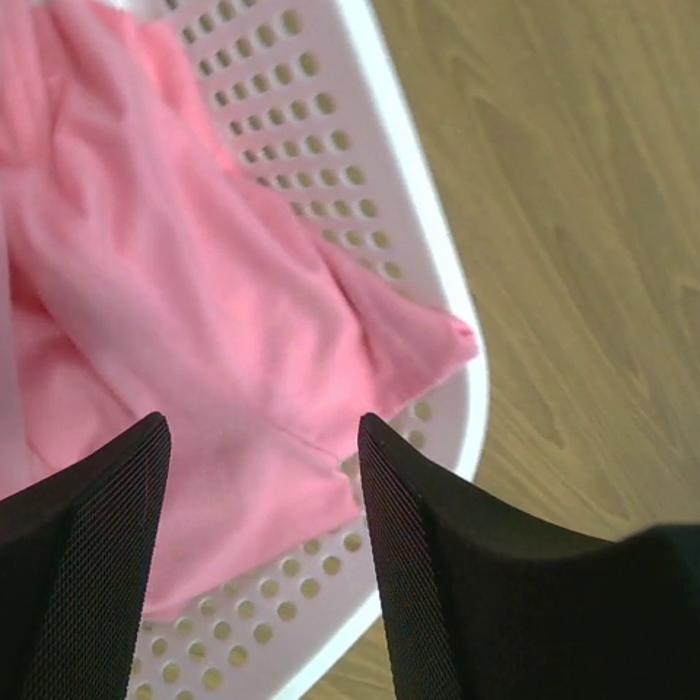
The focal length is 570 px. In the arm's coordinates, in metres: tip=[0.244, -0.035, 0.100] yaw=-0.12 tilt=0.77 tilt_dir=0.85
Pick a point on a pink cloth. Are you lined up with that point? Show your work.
Pink cloth: at (51, 263)
Spot straight below the gripper: (187, 365)
Gap right in the picture ≈ -0.039 m
Gap up in the picture ≈ 0.038 m
Picture right, in the arm's axes = (cos(yaw), sin(yaw)) = (cos(-0.12), sin(-0.12)) = (0.993, -0.120)
Picture up, in the arm's axes = (-sin(yaw), cos(yaw)) = (0.120, 0.993)
Move = gap right × picture right + gap up × picture up = -0.039 × (0.993, -0.120) + 0.038 × (0.120, 0.993) = (-0.034, 0.042) m
Target = tip + move = (0.244, -0.035) + (-0.034, 0.042) = (0.210, 0.007) m
Length of the move = √((-0.034)² + 0.042²) = 0.054 m
Lined up (within 0.02 m)? 0.054 ≥ 0.02, so no
